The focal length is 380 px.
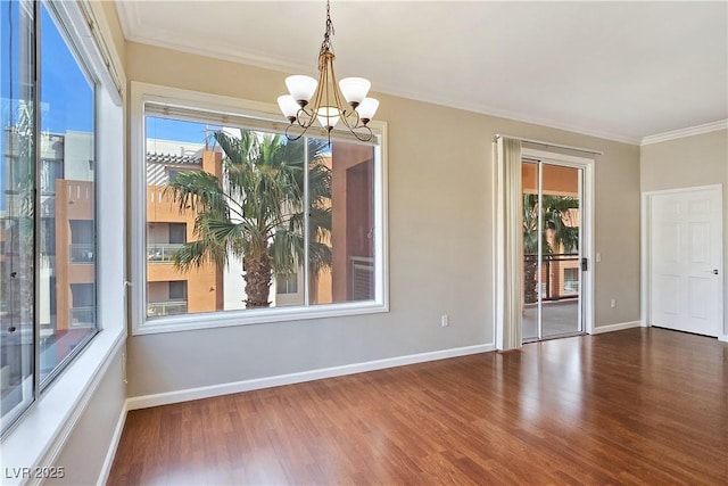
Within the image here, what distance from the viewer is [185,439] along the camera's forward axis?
2523 millimetres

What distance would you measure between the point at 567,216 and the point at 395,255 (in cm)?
292

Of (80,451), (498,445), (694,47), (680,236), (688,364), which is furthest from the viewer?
(680,236)

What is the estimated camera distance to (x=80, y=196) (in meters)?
2.26

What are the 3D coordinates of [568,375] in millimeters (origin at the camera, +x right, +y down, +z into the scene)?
(1990, 1286, 3711)

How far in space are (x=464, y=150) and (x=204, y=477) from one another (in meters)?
3.87

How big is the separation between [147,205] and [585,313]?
5.60m

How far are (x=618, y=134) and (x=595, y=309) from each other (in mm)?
2571

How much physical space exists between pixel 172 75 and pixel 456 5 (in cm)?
225

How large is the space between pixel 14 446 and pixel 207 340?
2073 millimetres

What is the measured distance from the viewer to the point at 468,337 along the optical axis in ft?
14.6

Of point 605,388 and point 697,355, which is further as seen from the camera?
point 697,355

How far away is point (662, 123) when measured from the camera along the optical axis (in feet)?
16.8

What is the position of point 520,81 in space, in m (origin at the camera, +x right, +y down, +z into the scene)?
(1.55, -1.60, 3.77)

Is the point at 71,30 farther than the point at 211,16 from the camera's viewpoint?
No

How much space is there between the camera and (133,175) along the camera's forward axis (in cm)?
292

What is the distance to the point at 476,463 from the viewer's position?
2232mm

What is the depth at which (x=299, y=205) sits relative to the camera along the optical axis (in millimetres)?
3658

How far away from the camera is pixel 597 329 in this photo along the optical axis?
544 cm

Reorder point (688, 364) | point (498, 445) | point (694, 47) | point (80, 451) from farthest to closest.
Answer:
1. point (688, 364)
2. point (694, 47)
3. point (498, 445)
4. point (80, 451)

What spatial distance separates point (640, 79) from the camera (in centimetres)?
371

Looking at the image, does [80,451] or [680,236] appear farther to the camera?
[680,236]

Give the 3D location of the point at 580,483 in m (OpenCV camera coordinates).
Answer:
(1.16, 1.29, 2.04)
